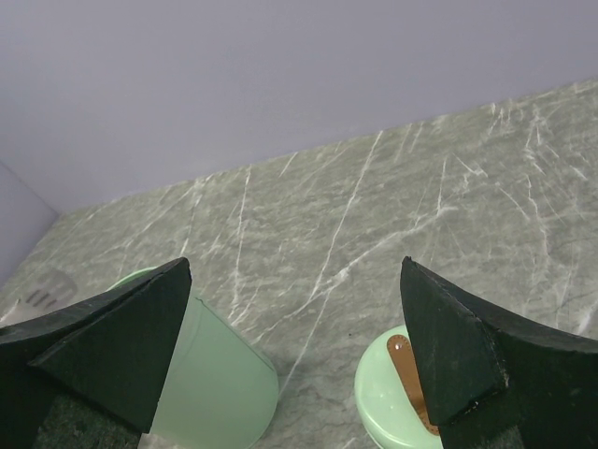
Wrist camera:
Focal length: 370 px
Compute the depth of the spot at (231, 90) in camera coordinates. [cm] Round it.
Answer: Approximately 59 cm.
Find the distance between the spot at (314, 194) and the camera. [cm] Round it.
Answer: Its depth is about 54 cm.
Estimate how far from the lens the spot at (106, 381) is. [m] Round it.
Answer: Depth: 0.09 m.
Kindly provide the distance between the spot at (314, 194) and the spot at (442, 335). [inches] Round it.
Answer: The distance is about 18 in.
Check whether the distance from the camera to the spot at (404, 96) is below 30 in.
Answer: yes
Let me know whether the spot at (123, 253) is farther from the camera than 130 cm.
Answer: no
